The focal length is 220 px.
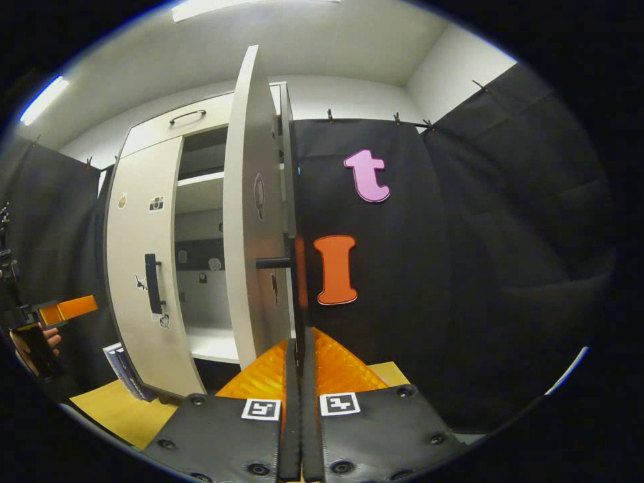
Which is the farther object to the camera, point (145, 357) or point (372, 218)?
point (372, 218)

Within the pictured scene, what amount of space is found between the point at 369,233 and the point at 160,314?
742mm

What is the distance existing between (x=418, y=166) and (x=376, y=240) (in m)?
0.442

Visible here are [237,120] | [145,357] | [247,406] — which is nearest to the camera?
[247,406]

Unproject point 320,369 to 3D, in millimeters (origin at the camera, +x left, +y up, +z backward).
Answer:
(-2, -74, -92)

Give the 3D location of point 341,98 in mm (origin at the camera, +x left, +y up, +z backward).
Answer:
(-168, 1099, -1160)

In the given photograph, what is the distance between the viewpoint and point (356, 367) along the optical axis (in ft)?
0.305

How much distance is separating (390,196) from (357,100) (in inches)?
36.90

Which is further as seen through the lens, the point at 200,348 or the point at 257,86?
the point at 200,348

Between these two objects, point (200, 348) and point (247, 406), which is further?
point (200, 348)

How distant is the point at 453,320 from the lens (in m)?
0.735

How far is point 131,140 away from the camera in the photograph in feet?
1.210

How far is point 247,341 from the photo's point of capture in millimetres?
132

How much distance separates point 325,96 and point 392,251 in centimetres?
122.2

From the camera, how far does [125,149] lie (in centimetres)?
36.4

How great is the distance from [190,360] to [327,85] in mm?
1813

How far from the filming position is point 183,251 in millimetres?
630

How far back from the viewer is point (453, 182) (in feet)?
2.511

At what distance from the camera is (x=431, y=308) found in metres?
0.779

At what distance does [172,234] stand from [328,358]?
419 millimetres

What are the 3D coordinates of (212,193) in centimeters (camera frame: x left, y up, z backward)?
(25.9, 13.3, -45.6)

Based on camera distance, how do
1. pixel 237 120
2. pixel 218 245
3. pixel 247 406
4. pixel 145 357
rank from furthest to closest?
pixel 218 245
pixel 145 357
pixel 237 120
pixel 247 406

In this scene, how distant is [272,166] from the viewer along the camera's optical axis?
0.917 feet
